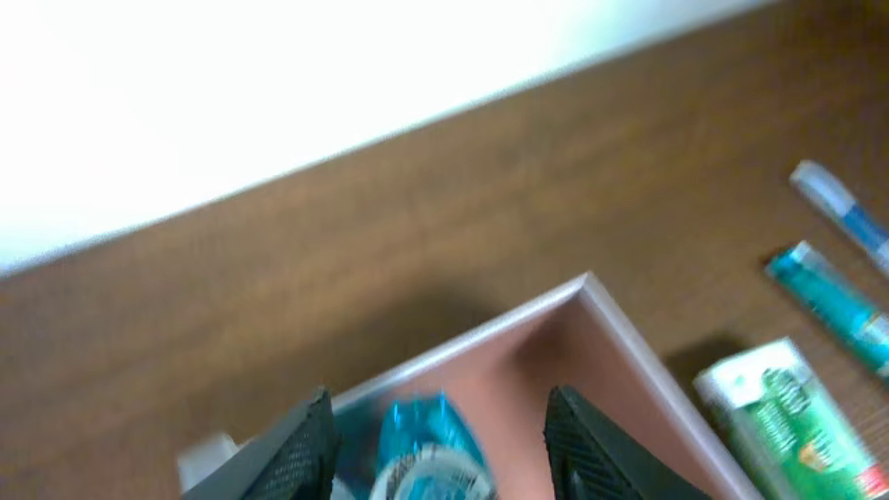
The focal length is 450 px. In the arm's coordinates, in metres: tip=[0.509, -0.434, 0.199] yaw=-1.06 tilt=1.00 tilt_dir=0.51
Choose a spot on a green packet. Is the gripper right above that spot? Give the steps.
Green packet: at (803, 457)
Going straight down, the gripper lands at: (442, 445)
Error right in the image ~ 0.198 m
Error up in the image ~ 0.012 m (as if seen from straight overhead; perspective puts the point's pixel below the landing spot)
Image right, in the arm's axes = (cos(yaw), sin(yaw)) = (cos(-1.06), sin(-1.06)) = (0.489, -0.872)
Image up, in the arm's axes = (-sin(yaw), cos(yaw)) = (0.872, 0.489)
Move = error right * image right + error up * image up = 0.198 * (0.489, -0.872) + 0.012 * (0.872, 0.489) = (0.107, -0.167) m
New position = tip + move = (0.509, -0.434) + (0.107, -0.167) = (0.616, -0.601) m
Length of the move = sqrt(0.107**2 + (-0.167)**2) = 0.198 m
Lined up (within 0.02 m)? 0.198 >= 0.02, so no
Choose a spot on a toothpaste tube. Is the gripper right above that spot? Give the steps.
Toothpaste tube: at (800, 270)
Going straight down, the gripper lands at: (442, 445)
Error right in the image ~ 0.257 m
Error up in the image ~ 0.137 m
Image right, in the arm's axes = (cos(yaw), sin(yaw)) = (cos(-1.06), sin(-1.06)) = (0.489, -0.872)
Image up, in the arm's axes = (-sin(yaw), cos(yaw)) = (0.872, 0.489)
Move = error right * image right + error up * image up = 0.257 * (0.489, -0.872) + 0.137 * (0.872, 0.489) = (0.245, -0.157) m
New position = tip + move = (0.509, -0.434) + (0.245, -0.157) = (0.754, -0.591) m
Length of the move = sqrt(0.245**2 + (-0.157)**2) = 0.291 m
Lined up (within 0.02 m)? 0.291 >= 0.02, so no
